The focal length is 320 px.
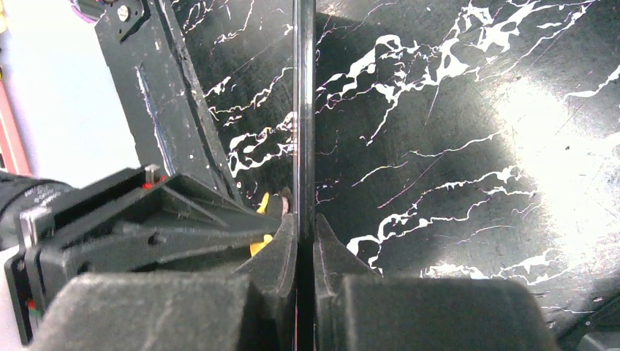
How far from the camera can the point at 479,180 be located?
23.6 cm

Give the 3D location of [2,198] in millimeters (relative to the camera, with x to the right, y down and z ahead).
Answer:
(-158, 10, 161)

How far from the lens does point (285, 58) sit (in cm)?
30.7

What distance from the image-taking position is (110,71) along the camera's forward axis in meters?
0.449

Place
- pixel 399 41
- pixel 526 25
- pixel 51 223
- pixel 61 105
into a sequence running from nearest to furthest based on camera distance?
pixel 51 223 → pixel 526 25 → pixel 399 41 → pixel 61 105

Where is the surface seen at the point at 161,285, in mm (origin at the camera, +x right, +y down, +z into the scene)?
(-16, 11, 34)

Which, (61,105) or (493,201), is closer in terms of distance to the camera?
(493,201)

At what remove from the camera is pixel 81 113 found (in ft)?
1.636

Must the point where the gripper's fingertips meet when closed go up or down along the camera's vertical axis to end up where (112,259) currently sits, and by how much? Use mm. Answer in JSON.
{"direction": "down", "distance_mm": 18}

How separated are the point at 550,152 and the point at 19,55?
32.35 inches

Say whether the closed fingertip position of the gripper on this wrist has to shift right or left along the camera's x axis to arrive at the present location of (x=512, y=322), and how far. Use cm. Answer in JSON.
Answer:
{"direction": "right", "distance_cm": 2.8}

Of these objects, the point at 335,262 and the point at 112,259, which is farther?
the point at 112,259

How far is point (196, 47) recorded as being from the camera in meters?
0.363

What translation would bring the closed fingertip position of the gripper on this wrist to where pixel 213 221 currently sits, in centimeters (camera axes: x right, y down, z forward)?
(-5.1, 0.8, 4.2)

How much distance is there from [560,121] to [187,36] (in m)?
0.371

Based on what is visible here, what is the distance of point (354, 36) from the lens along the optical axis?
0.271 m

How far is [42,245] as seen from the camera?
0.416 ft

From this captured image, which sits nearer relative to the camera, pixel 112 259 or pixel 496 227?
pixel 112 259

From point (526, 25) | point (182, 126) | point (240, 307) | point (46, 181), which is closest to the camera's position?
point (240, 307)

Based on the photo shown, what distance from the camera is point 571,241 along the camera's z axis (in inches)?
8.39

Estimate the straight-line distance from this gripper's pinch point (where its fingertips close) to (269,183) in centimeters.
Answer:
18.7

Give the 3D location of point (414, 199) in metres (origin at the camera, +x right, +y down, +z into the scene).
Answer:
(0.086, 0.017, 0.261)

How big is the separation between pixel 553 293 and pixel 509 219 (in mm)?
59

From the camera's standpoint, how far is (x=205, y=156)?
1.233 feet

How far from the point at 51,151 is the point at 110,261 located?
57.4 cm

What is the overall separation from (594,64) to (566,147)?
5.3 cm

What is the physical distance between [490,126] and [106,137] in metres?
0.500
